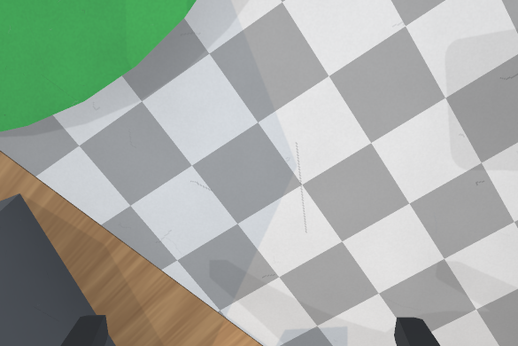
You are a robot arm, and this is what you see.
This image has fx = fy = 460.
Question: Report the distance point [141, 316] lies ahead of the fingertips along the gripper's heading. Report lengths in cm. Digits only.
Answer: 4.7

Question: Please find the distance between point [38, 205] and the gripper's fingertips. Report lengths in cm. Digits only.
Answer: 8.7

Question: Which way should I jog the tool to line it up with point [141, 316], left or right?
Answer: left

